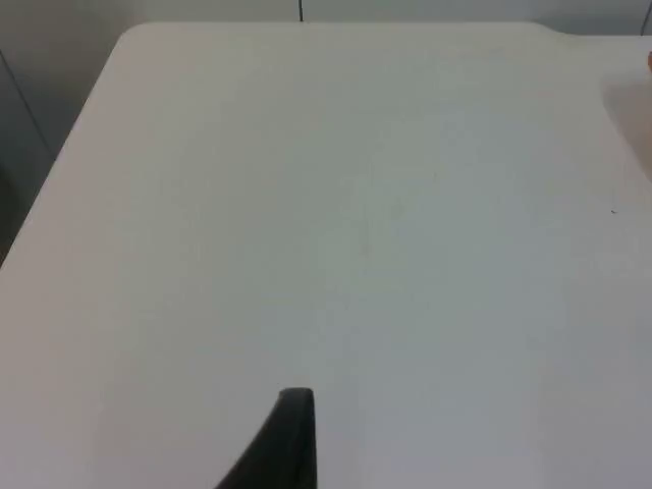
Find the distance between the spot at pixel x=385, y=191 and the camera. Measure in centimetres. 54.6
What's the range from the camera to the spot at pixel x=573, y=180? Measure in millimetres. 552
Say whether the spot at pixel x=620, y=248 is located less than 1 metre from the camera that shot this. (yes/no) Yes
